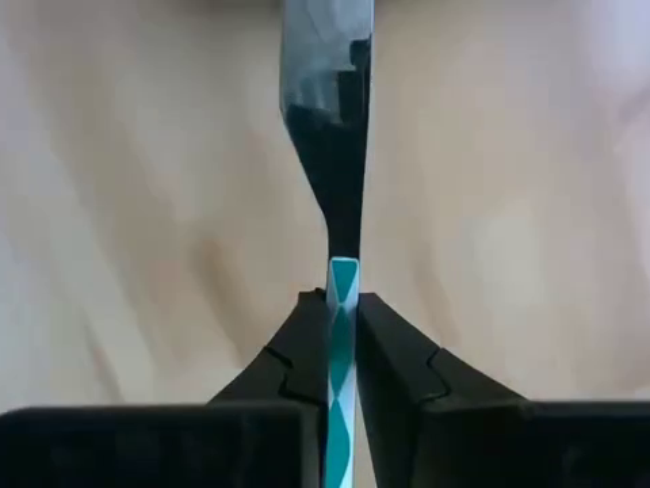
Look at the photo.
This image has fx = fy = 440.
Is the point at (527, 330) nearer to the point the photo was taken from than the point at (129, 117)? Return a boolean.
false

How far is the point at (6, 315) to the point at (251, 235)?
About 3.6 inches apart.

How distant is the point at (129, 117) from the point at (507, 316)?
Straight line: 6.4 inches.

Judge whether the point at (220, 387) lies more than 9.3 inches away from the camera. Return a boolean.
false

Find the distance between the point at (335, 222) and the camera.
Looks like 3.7 inches.

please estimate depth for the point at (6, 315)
The camera is 6.0 inches from the point at (6, 315).

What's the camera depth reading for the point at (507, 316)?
7.2 inches from the camera.

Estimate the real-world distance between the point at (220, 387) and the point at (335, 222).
Close to 4.2 inches.

